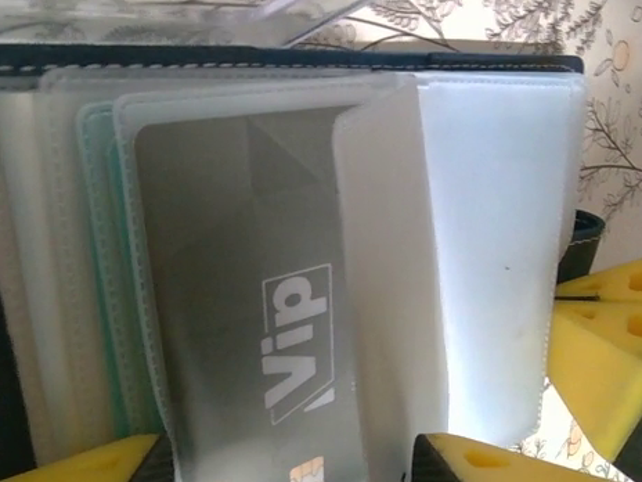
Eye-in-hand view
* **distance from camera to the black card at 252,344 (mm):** 95
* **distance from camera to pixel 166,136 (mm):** 79
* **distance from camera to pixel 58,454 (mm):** 82
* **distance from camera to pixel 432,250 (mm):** 121
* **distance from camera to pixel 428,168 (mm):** 116
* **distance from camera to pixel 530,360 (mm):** 152
